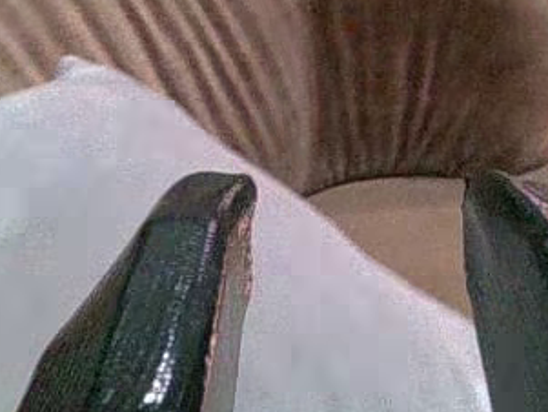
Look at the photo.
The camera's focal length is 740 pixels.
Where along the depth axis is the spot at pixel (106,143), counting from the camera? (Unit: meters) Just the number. 0.329
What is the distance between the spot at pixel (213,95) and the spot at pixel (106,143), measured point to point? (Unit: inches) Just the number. 12.2
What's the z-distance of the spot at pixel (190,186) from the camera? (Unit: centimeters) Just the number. 9.3
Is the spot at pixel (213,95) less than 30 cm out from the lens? no
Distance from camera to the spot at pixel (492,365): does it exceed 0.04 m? yes
